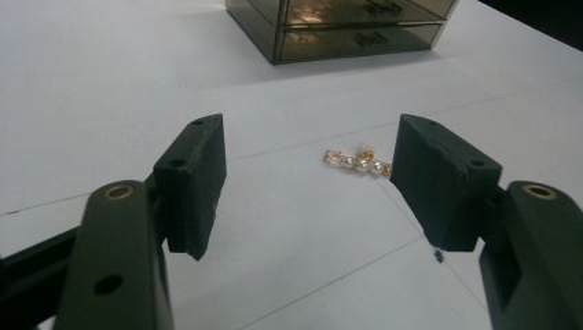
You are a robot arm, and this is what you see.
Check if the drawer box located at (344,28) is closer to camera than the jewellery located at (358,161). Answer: No.
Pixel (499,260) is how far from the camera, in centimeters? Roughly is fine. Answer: About 7 cm.
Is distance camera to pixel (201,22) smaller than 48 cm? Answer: Yes.
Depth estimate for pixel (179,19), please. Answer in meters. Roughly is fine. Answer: About 0.31 m.
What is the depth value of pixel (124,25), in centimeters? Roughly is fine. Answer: About 28 cm.
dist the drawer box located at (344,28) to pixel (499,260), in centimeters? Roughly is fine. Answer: About 27 cm.
